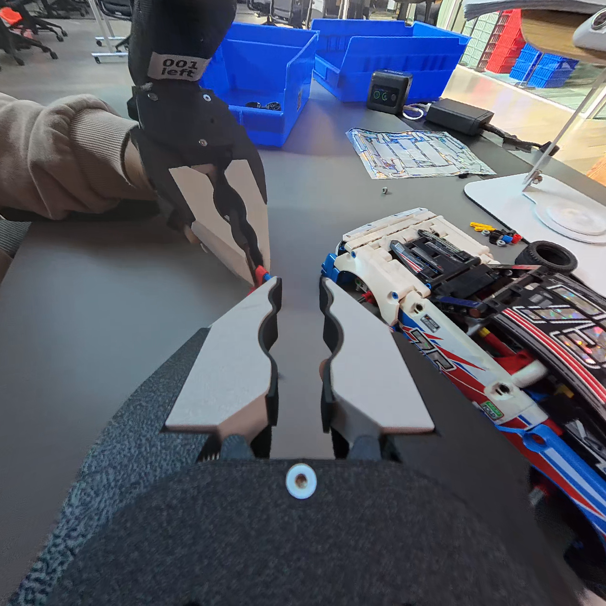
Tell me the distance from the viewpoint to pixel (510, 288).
Close to 6.2 inches.
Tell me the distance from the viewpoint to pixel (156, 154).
Close to 7.1 inches.
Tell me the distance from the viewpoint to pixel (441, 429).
Close to 2.5 inches.
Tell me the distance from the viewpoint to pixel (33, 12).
Close to 139.2 inches.
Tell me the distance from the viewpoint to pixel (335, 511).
Close to 1.8 inches.
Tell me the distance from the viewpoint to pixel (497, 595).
Close to 1.5 inches.
